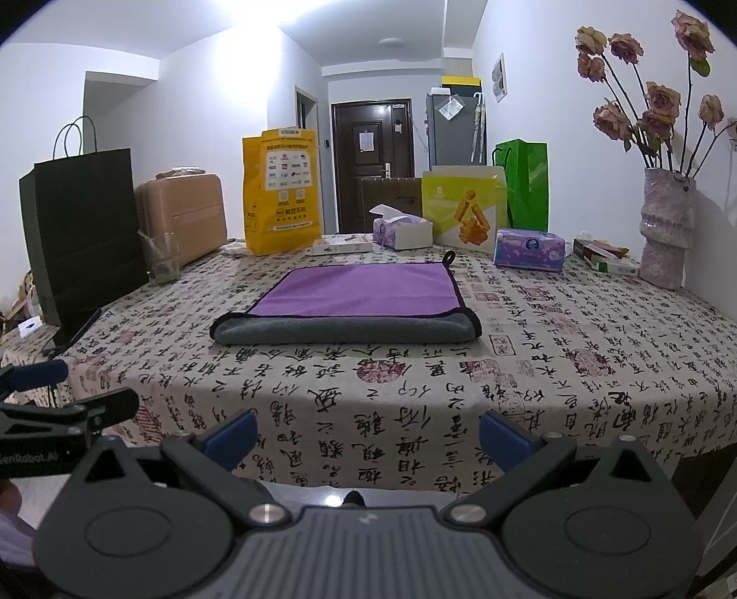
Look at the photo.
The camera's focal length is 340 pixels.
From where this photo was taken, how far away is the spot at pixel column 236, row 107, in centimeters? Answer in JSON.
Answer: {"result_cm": 253.8}
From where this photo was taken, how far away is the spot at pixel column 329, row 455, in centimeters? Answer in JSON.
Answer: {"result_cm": 28.7}
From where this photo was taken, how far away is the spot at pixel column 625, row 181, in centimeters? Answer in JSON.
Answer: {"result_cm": 74.4}
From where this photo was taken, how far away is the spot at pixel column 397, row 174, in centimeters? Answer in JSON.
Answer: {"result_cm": 474.6}
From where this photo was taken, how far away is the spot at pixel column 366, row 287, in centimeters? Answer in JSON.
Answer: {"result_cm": 51.4}
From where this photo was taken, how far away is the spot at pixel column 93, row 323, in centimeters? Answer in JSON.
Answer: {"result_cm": 45.8}
